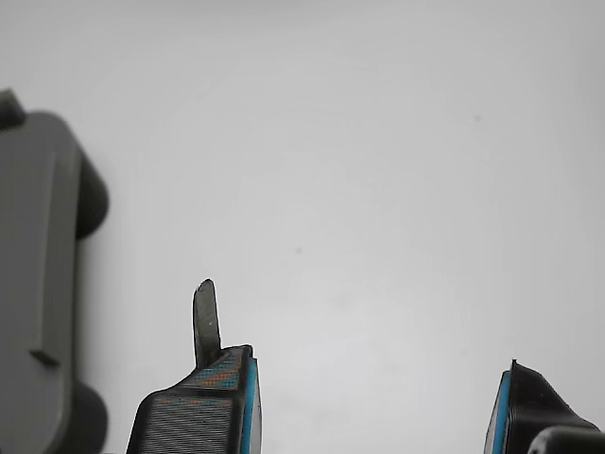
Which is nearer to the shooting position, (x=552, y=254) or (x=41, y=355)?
(x=41, y=355)

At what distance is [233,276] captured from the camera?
0.303 m

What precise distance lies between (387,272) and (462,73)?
5.04 inches

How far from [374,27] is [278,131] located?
0.092 metres

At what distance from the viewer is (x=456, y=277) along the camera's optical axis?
294mm

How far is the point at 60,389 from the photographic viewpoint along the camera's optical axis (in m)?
0.236

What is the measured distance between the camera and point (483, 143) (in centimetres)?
32.4

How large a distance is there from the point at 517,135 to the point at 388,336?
0.129m

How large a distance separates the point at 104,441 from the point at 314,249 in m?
0.135

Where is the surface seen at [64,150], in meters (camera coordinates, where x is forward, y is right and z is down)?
(0.284, -0.117, -0.043)

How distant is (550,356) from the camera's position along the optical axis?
0.903 feet

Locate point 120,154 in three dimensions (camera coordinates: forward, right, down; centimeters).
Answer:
(33.8, -10.4, -4.7)

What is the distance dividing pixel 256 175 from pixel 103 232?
0.084m

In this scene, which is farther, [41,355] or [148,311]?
[148,311]

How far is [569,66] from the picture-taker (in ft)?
1.129

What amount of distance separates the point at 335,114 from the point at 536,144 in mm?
108

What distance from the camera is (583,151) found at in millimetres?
318

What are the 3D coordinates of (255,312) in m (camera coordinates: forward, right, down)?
(0.295, -0.026, 0.032)

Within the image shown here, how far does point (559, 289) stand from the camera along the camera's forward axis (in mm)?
288

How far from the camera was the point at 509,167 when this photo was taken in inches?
12.48

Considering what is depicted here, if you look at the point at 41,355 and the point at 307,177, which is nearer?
the point at 41,355
